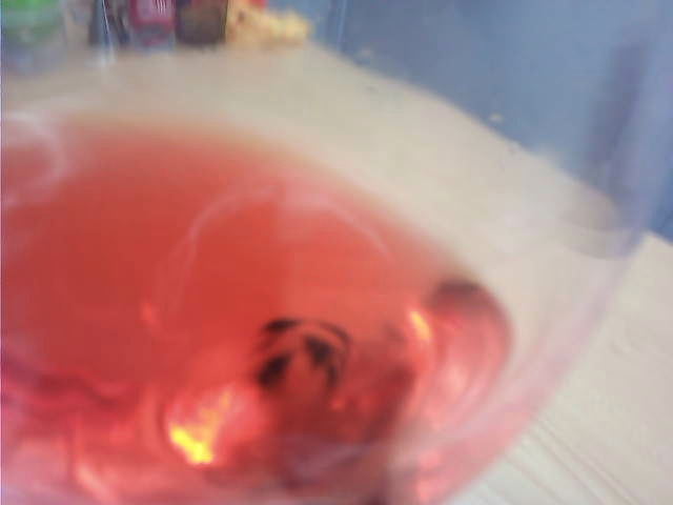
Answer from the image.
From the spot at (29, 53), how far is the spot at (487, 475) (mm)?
686
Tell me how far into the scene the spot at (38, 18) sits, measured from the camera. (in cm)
58.4
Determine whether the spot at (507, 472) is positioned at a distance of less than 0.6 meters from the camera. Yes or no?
yes
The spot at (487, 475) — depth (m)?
0.267
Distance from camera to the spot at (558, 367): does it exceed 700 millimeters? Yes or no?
no
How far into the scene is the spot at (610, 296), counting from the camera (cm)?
42.4
